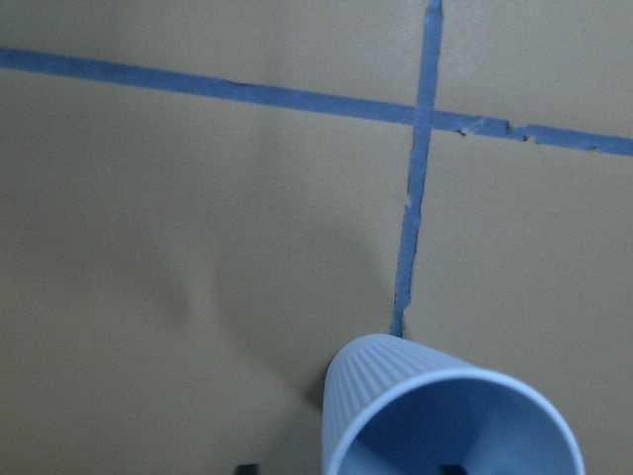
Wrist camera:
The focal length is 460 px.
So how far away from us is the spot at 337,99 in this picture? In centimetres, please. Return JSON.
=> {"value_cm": 23.8}
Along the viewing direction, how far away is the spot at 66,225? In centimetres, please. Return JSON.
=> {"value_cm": 22.5}
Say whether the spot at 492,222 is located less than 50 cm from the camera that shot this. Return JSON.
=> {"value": true}
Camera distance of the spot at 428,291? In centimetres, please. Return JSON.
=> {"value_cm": 24.5}
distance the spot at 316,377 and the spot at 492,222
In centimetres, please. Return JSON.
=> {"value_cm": 12.5}
